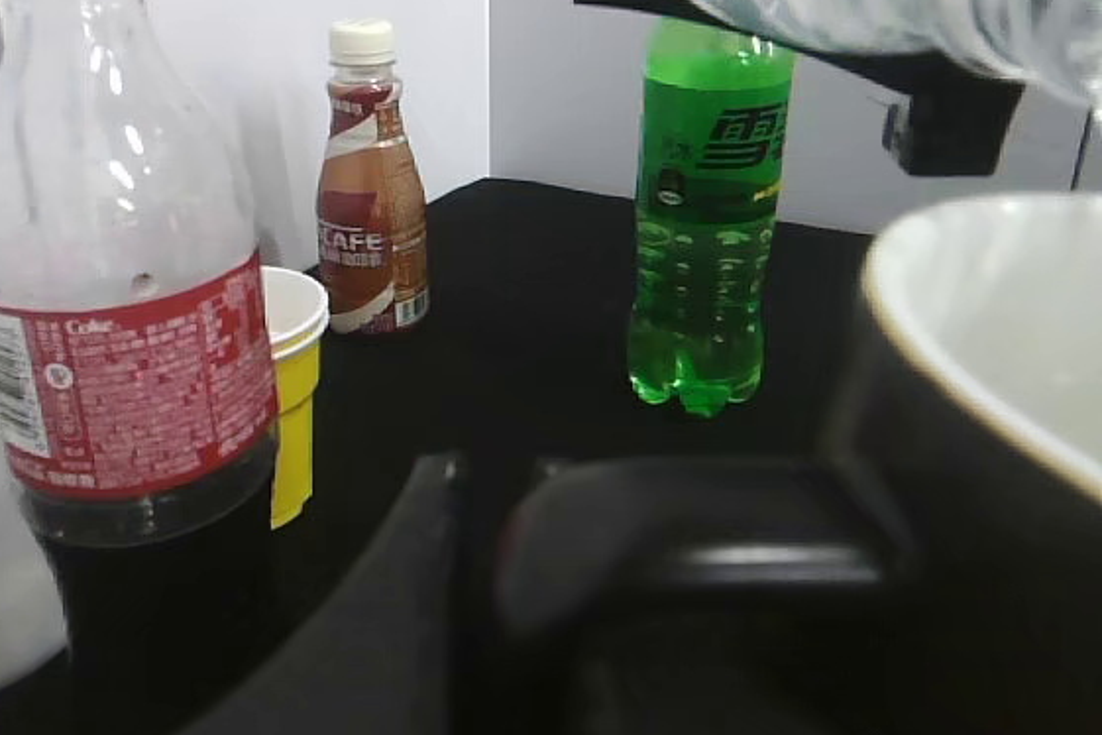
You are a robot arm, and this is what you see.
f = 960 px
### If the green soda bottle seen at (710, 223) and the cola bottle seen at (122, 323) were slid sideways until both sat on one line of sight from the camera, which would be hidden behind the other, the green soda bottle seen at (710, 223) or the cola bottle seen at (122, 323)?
the green soda bottle

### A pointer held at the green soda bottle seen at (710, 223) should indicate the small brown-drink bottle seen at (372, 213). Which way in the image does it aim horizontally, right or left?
left

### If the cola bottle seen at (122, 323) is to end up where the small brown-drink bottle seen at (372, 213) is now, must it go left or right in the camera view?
right

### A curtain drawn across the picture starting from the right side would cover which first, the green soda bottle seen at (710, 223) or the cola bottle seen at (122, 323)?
the green soda bottle

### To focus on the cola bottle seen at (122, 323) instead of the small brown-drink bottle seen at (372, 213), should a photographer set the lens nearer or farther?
nearer

